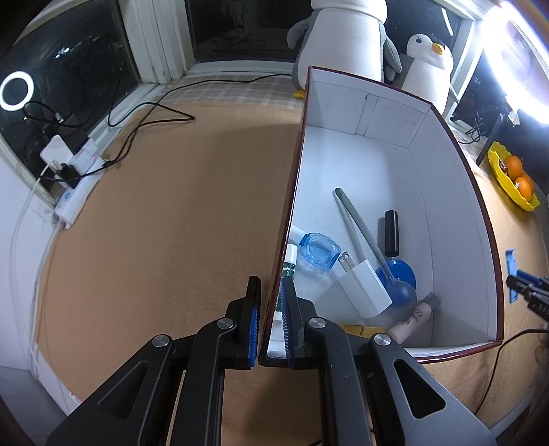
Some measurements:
The surface at (241, 295) and the surface at (100, 152): which of them is farther from the lens?
The surface at (100, 152) is the farther one.

How far off is the black cylinder from whoever took this picture?
The depth is 0.204 metres.

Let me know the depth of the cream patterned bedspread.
This image doesn't seem to have a cream patterned bedspread in it.

